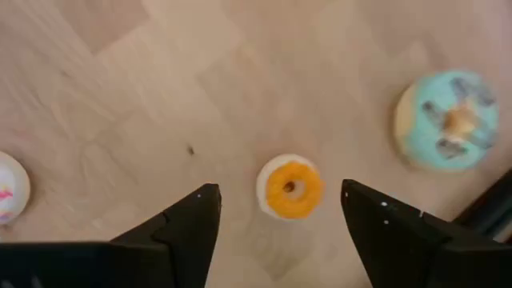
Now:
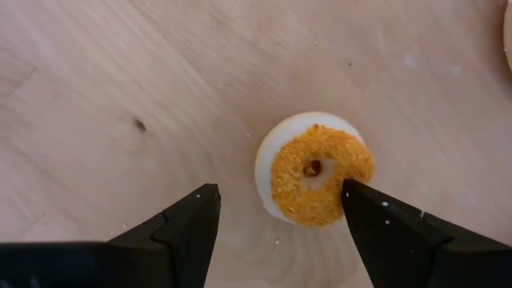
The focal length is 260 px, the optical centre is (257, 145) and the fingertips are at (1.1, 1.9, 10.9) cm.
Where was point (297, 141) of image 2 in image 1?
[284, 169]
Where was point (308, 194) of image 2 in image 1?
[286, 200]
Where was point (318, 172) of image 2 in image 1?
[292, 189]
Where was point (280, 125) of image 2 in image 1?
[273, 159]
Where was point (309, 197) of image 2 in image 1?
[286, 202]
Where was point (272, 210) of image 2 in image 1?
[264, 207]
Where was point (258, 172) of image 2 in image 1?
[258, 184]
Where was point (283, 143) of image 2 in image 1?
[276, 169]
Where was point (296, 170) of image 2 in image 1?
[281, 184]
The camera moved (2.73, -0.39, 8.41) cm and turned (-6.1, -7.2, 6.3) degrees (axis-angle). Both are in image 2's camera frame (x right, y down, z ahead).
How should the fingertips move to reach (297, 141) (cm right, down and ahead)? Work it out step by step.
Same point in image 1: (284, 169)
Lens distortion: small
Corrected for the turn = (284, 169) rotated by (6.1, 7.2, -6.3) degrees = (318, 137)
Shift in x = 318 - 297 = 21 px
Pixels from centre = 318 - 257 = 61 px
Depth = (focal length · move right - pixels from centre · move ahead) / shift = (260 · 2.73 - 61 · 8.41) / 21 = (709.8 - 513.01) / 21 = 196.79 / 21 = 9.4 cm
Right of the camera = (x - centre x) · depth / focal length = (297 - 257) · 9.4 / 260 = 1.4 cm
Down from the camera = (y - centre y) · depth / focal length = (141 - 145) · 9.4 / 260 = -0.1 cm
Offset = (right, down, depth) - fingertips = (1.4, -0.1, 9.4) - (1.1, 1.9, 10.9) = (0.3, -2.0, -1.5) cm
Is that point where the fingertips would close? no
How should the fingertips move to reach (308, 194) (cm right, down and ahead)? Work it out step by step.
Same point in image 1: (286, 200)
Lens distortion: small
Corrected for the turn = (286, 200) rotated by (6.1, 7.2, -6.3) degrees = (323, 167)
Shift in y = 167 - 194 = -27 px
Pixels from centre = 167 - 145 = 22 px
Depth = (focal length · move down - pixels from centre · move ahead) / shift = (260 · (-0.39) - 22 · 8.41) / (-27) = (-101.4 - 185.02) / (-27) = -286.42 / (-27) = 10.6 cm
Right of the camera = (x - centre x) · depth / focal length = (308 - 257) · 10.6 / 260 = 2.1 cm
Down from the camera = (y - centre y) · depth / focal length = (194 - 145) · 10.6 / 260 = 2.0 cm
Offset = (right, down, depth) - fingertips = (2.1, 2.0, 10.6) - (1.1, 1.9, 10.9) = (1.0, 0.1, -0.3) cm
Is that point where the fingertips would close? yes
